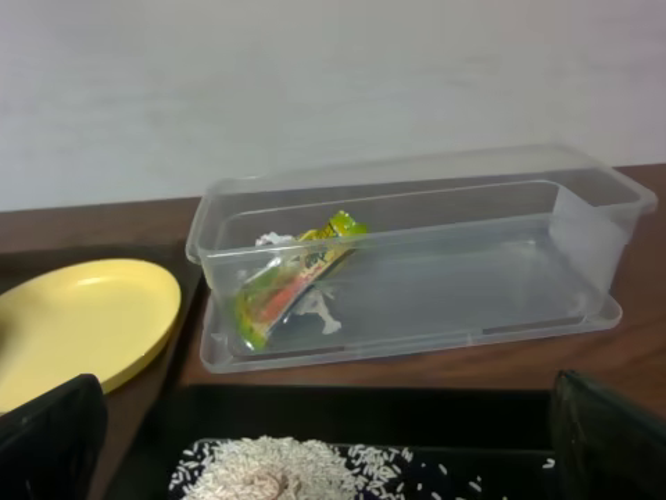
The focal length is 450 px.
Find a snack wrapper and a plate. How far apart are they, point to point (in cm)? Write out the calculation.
Snack wrapper: pixel (274, 289), depth ≈ 33.4 cm
Plate: pixel (82, 321), depth ≈ 39.7 cm
Gap across the image ≈ 17.9 cm
Depth gap = 39.7 − 33.4 = 6.3 cm
Straight-line distance = √(gap across the image² + depth gap²) = √(17.9² + 6.3²) = 19.0 cm
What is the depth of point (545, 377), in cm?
30.5
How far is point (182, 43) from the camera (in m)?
0.525
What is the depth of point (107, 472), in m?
0.268
